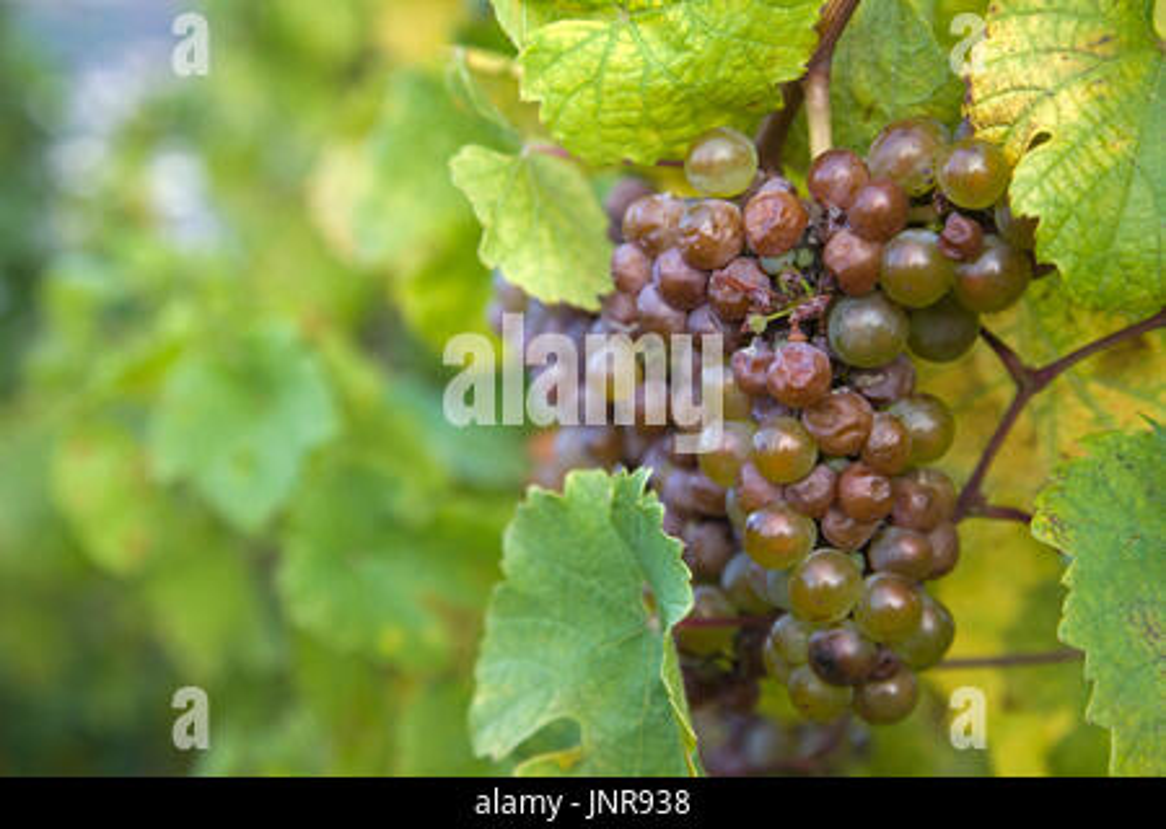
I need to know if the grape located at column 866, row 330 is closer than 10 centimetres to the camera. No.
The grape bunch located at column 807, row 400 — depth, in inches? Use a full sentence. The grape bunch located at column 807, row 400 has a depth from the camera of 12.6 inches.
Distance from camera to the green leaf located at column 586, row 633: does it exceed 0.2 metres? Yes.
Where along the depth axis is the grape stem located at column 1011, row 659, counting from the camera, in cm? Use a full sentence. The grape stem located at column 1011, row 659 has a depth from the camera of 37.8 centimetres.
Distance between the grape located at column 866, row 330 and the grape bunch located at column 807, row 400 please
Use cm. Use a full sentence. The distance from the grape located at column 866, row 330 to the grape bunch located at column 807, row 400 is 1.7 centimetres.
